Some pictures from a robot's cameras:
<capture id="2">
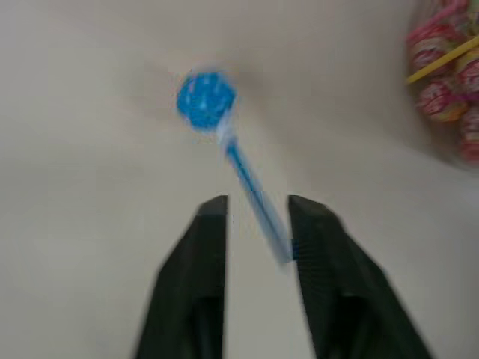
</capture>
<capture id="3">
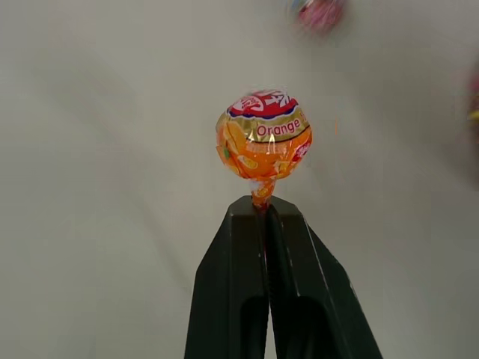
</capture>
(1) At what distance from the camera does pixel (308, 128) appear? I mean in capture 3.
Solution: The z-distance from the camera to pixel (308, 128) is 3.4 inches.
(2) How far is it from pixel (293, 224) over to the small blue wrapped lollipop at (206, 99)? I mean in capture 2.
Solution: Measured point to point, pixel (293, 224) and the small blue wrapped lollipop at (206, 99) are 2.5 inches apart.
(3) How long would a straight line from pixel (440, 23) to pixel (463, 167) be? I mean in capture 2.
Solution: Pixel (463, 167) lies at a distance from pixel (440, 23) of about 3.3 inches.
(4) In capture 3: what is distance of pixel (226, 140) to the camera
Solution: The estimated depth of pixel (226, 140) from the camera is 3.3 inches.
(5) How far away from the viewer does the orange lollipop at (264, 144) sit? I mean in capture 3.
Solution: Relative to the camera, the orange lollipop at (264, 144) sits at a depth of 3.1 inches.
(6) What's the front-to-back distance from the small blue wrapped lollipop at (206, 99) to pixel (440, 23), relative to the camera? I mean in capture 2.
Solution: Pixel (440, 23) sits deeper in the scene than the small blue wrapped lollipop at (206, 99), by 1.1 inches.
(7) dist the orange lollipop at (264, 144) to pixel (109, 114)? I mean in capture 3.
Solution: The direct distance between the orange lollipop at (264, 144) and pixel (109, 114) works out to 3.1 inches.
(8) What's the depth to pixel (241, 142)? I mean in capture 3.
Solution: The estimated depth of pixel (241, 142) from the camera is 3.2 inches.
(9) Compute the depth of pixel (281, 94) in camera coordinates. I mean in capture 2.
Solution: Pixel (281, 94) sits 5.8 inches from the camera.
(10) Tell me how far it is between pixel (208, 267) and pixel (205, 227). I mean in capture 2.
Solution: The segment joining pixel (208, 267) and pixel (205, 227) has a length of 0.5 inches.
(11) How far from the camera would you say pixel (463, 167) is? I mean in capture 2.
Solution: The distance from the camera to pixel (463, 167) is 6.9 inches.
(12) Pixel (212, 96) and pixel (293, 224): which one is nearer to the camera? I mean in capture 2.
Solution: Between pixel (212, 96) and pixel (293, 224), the one more in the foreground is pixel (293, 224).
